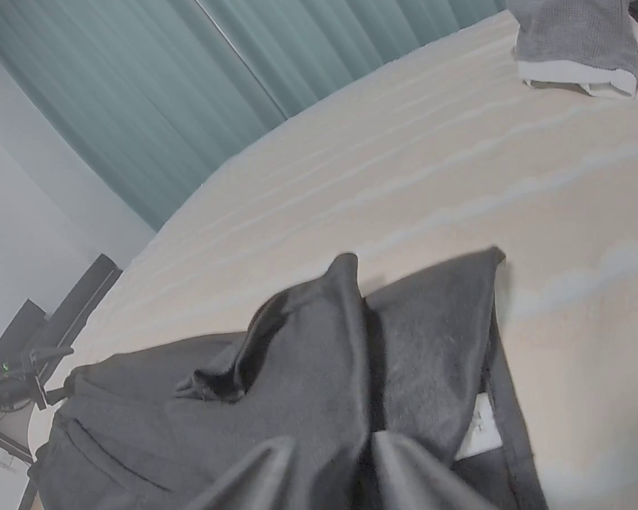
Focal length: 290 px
point (115, 377) depth (from camera) (inches): 11.6
point (210, 332) range from camera (inches): 9.9
depth of point (517, 282) (inches): 4.6
point (181, 309) range from camera (inches): 13.3
extra depth of point (204, 32) over point (418, 159) (inches): 41.5
point (556, 389) depth (from camera) (inches): 3.0
range point (556, 389) to point (210, 332) (inches): 10.0
